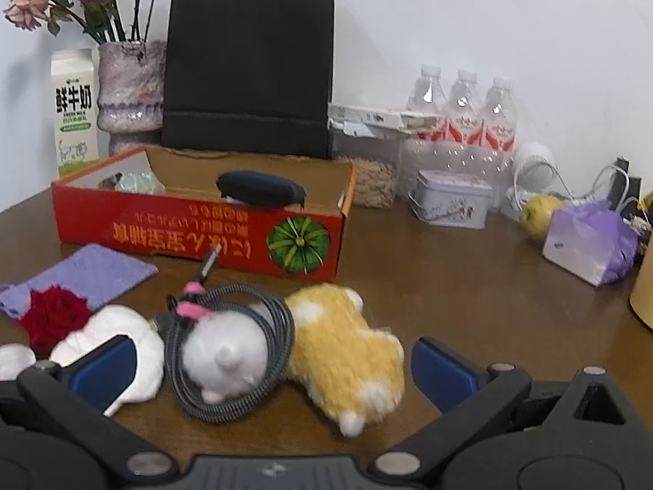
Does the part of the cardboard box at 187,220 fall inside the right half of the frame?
No

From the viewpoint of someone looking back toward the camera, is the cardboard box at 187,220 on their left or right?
Right

